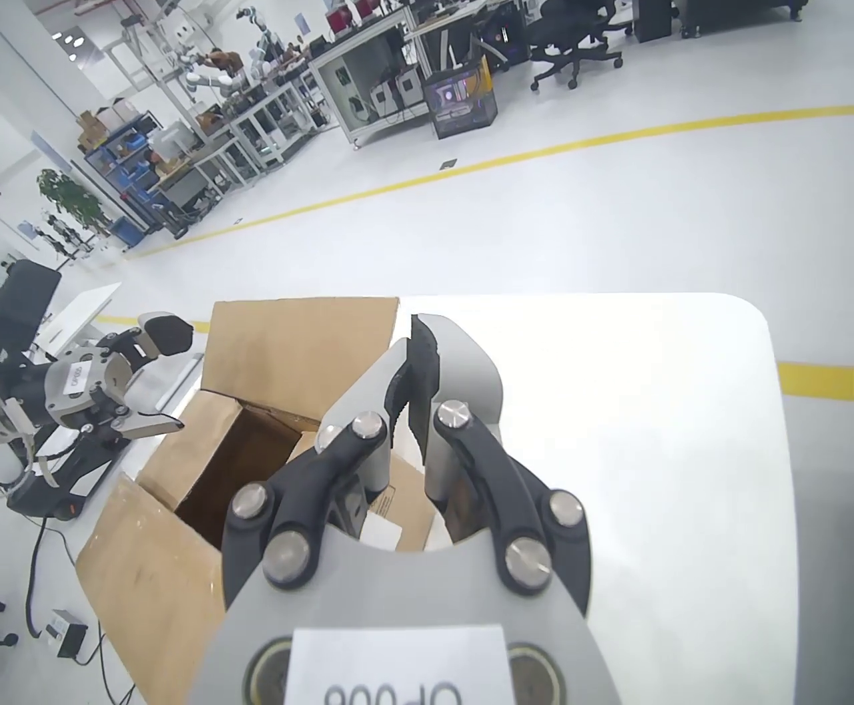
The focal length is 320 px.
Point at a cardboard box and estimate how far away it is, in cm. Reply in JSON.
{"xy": [280, 363], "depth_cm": 32.8}
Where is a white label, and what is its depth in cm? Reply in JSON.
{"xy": [443, 664], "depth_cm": 4.4}
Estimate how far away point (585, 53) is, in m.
2.34
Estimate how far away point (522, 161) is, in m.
1.96
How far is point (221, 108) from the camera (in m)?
4.22
